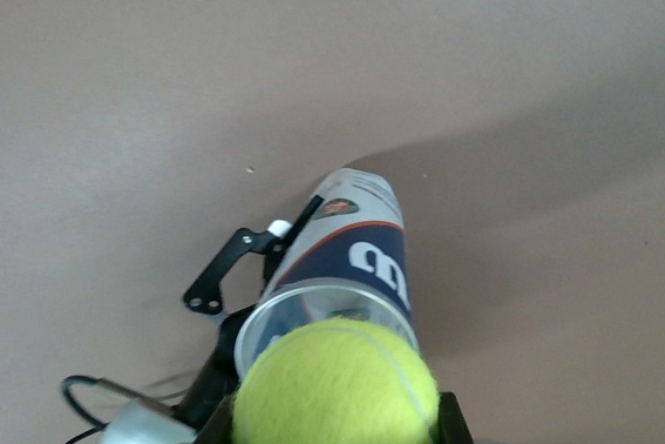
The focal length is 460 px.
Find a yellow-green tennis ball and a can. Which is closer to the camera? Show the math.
Yellow-green tennis ball: pixel (334, 442), depth ~ 12.1 cm
Can: pixel (341, 267), depth ~ 18.5 cm
Compare the depths: 12.1 < 18.5
Closer: yellow-green tennis ball
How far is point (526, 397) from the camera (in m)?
0.459
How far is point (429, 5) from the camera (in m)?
0.320
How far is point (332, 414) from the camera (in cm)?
12.3
